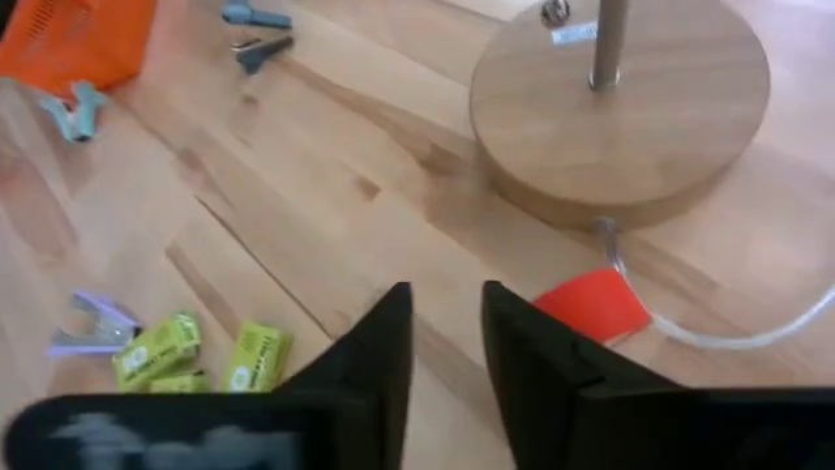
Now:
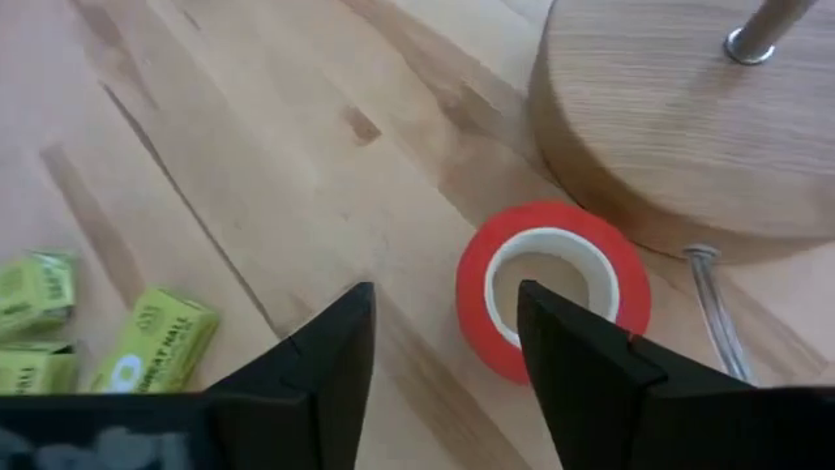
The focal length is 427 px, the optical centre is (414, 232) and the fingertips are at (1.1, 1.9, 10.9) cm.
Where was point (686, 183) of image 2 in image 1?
[575, 179]
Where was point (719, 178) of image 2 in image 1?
[596, 170]
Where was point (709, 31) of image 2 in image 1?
[576, 75]
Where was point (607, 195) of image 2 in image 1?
[531, 198]
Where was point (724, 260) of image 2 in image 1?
[624, 226]
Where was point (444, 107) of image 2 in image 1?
[419, 161]
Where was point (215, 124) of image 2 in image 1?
[272, 209]
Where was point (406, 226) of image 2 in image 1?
[407, 248]
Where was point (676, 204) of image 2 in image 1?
[570, 194]
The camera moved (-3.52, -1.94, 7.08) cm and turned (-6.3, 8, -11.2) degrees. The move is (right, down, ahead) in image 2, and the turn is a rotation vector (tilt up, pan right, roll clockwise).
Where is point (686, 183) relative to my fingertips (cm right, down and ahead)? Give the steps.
In image 1: (575, 179)
Lens distortion: small
Without the rotation = (575, 179) rotated by (6.3, -8, 11.2) degrees = (524, 160)
Shift in x = 524 - 686 = -162 px
Pixels from centre = 524 - 414 = 110 px
Depth = (focal length * move right - pixels from centre * move ahead) / shift = (427 * (-3.52) - 110 * 7.08) / (-162) = (-1503.04 - 778.8) / (-162) = -2281.84 / (-162) = 14.1 cm
Right of the camera = (x - centre x) * depth / focal length = (686 - 414) * 14.1 / 427 = 9.0 cm
Down from the camera = (y - centre y) * depth / focal length = (183 - 232) * 14.1 / 427 = -1.6 cm
From the fingertips = (right, down, depth) - fingertips = (9.0, -1.6, 14.1) - (1.1, 1.9, 10.9) = (7.9, -3.5, 3.2) cm
Between the fingers? no
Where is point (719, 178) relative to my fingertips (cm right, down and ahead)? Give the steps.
In image 1: (596, 170)
Lens distortion: small
Without the rotation = (596, 170) rotated by (6.3, -8, 11.2) degrees = (544, 156)
Shift in x = 544 - 719 = -175 px
Pixels from centre = 544 - 414 = 130 px
Depth = (focal length * move right - pixels from centre * move ahead) / shift = (427 * (-3.52) - 130 * 7.08) / (-175) = (-1503.04 - 920.4) / (-175) = -2423.44 / (-175) = 13.8 cm
Right of the camera ~ 10.0 cm
Down from the camera ~ -1.8 cm
From the fingertips = (right, down, depth) - fingertips = (10.0, -1.8, 13.8) - (1.1, 1.9, 10.9) = (8.9, -3.7, 2.9) cm
Between the fingers? no
